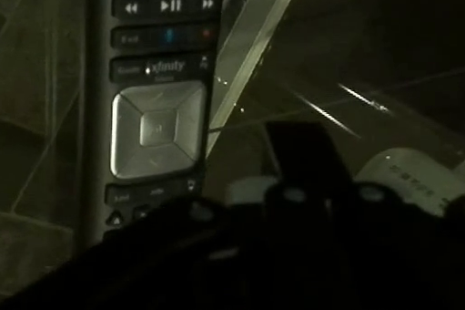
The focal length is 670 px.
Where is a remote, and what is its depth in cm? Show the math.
Location: (156, 28)
Opposite edges: (84, 35), (217, 35)
Size in the image = 217 − 84 = 133 px
True size ≈ 4.3 cm
Depth = focal length × true size / size in the image = 670 × 4.3 / 133 = 21.7 cm
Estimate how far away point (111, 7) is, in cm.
20.2
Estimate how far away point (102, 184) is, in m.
0.225
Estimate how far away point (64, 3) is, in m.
0.227
